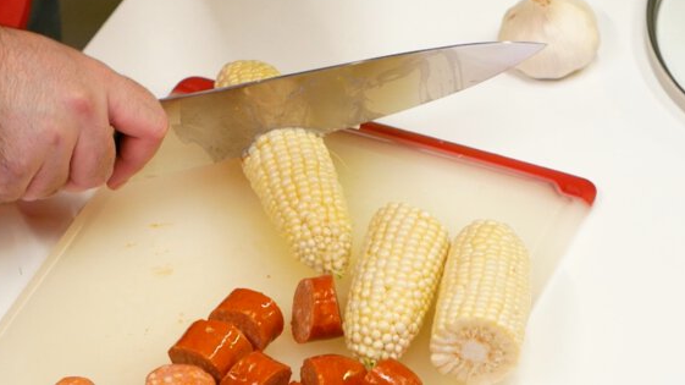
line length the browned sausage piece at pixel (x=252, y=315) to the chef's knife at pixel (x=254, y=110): 12 centimetres
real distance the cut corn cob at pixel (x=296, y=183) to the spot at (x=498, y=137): 13 centimetres
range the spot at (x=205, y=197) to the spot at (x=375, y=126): 10 centimetres
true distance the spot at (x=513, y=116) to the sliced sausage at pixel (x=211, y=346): 23 centimetres
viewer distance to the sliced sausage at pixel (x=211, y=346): 87 centimetres
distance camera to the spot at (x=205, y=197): 98 centimetres
